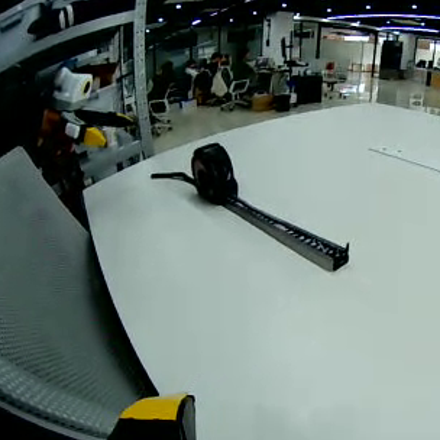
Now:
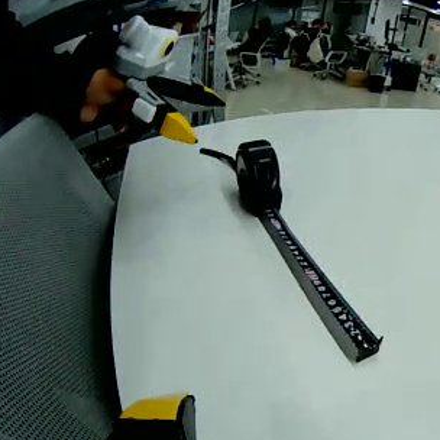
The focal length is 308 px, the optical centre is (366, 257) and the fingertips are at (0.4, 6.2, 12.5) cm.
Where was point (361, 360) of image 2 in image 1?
[336, 269]
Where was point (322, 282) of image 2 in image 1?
[289, 228]
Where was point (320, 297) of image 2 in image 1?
[291, 237]
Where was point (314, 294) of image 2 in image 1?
[286, 237]
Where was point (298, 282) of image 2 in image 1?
[270, 235]
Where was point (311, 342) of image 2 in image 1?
[292, 268]
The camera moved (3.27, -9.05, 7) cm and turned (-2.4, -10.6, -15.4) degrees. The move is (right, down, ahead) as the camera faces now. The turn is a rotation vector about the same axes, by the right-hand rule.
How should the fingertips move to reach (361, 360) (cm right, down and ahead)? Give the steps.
Same point in image 1: (336, 269)
Lens distortion: small
Corrected for the turn = (336, 269) rotated by (2.4, 10.6, 15.4) degrees = (392, 255)
Shift in y = 255 − 360 = -105 px
Pixels from centre = 255 − 257 = -2 px
Depth = (focal length × move down − pixels from centre × move ahead) / shift = (308 × (-9.05) − (-2) × 7) / (-105) = (-2787.4 − (-14)) / (-105) = -2773.4 / (-105) = 26.4 cm
Right of the camera ≈ -0.5 cm
Down from the camera ≈ 9.3 cm
From the fingertips = (right, down, depth) − fingertips = (-0.5, 9.3, 26.4) − (0.4, 6.2, 12.5) = (-0.9, 3.1, 13.9) cm
Would the fingertips close on that exact spot? no
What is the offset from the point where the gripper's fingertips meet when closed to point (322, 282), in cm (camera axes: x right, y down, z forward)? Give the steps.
Same point in image 1: (289, 228)
Lens distortion: small
Corrected for the turn = (289, 228) rotated by (2.4, 10.6, 15.4) degrees = (358, 204)
Shift in y = 204 − 282 = -78 px
Pixels from centre = 204 − 257 = -53 px
Depth = (focal length × move down − pixels from centre × move ahead) / shift = (308 × (-9.05) − (-53) × 7) / (-78) = (-2787.4 − (-371)) / (-78) = -2416.4 / (-78) = 31.0 cm
Right of the camera ≈ -4.6 cm
Down from the camera ≈ 2.6 cm
From the fingertips = (right, down, depth) − fingertips = (-4.6, 2.6, 31.0) − (0.4, 6.2, 12.5) = (-5.0, -3.6, 18.5) cm
Would the fingertips close on that exact spot? no
